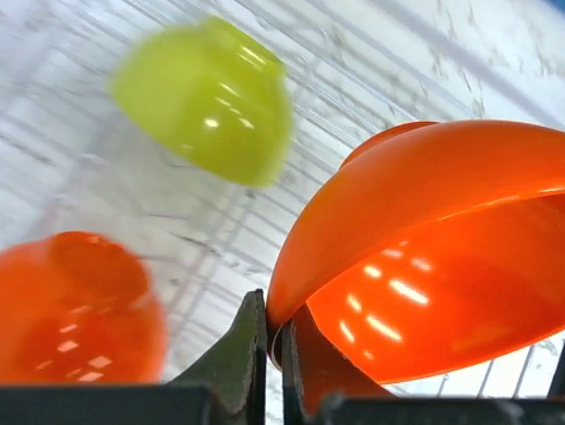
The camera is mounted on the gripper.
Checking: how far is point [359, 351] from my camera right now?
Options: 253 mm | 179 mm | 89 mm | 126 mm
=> 179 mm
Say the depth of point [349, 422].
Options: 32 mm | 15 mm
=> 32 mm
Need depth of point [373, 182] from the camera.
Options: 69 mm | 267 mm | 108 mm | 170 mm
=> 108 mm
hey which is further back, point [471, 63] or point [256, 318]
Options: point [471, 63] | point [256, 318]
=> point [471, 63]
